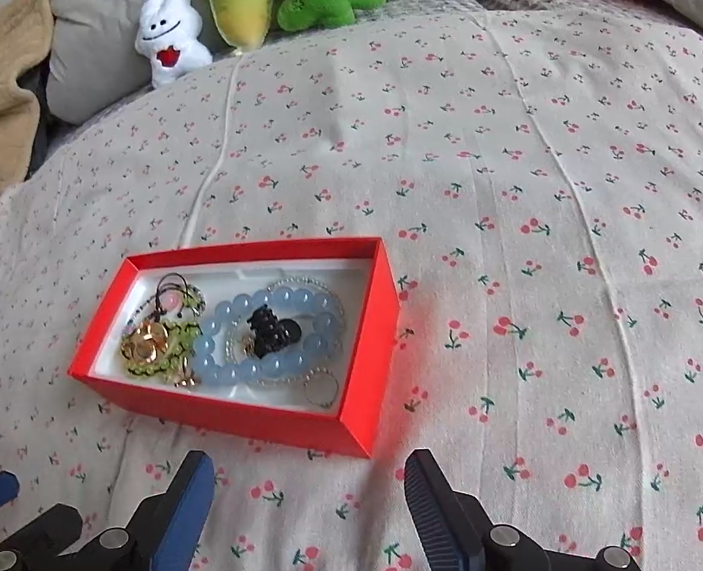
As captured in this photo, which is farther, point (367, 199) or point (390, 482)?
point (367, 199)

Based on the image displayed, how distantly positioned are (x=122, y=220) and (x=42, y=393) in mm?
197

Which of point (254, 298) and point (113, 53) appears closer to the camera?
point (254, 298)

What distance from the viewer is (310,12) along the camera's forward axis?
0.522 m

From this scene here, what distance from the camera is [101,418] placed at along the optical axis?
23.6cm

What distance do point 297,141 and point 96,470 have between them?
12.70 inches

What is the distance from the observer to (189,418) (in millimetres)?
205

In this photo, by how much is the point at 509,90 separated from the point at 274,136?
230 millimetres

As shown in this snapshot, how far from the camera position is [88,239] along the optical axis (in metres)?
0.381

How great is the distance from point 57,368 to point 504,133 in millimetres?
427

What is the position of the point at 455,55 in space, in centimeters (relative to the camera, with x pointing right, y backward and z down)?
(11.0, -35.8, -23.9)

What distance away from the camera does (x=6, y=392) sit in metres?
0.288

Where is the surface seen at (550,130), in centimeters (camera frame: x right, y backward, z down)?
(16.7, -29.3, -13.6)

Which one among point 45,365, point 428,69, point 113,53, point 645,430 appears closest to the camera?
point 645,430

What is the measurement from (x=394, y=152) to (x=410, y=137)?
2.9 centimetres

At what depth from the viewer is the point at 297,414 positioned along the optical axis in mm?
150

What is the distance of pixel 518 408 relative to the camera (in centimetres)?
17.5

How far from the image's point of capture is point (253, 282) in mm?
225

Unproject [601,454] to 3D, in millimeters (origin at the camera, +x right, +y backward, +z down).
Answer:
(118, -149, 71)

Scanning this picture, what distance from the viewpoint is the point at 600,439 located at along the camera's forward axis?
15.4cm

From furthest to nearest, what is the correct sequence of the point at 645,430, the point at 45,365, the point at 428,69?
the point at 428,69 → the point at 45,365 → the point at 645,430

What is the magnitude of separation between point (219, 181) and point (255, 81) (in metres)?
0.158

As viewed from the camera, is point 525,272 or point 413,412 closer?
point 413,412
